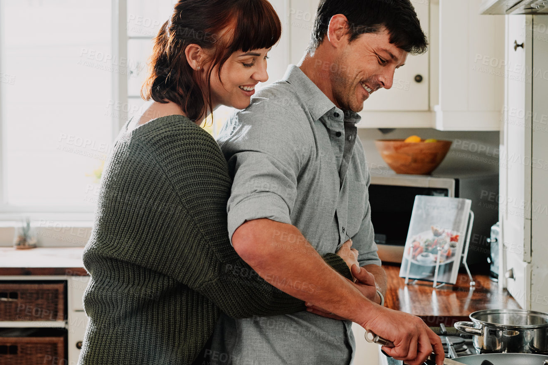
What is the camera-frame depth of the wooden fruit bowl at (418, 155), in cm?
269.3
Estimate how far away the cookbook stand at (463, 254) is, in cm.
233.8
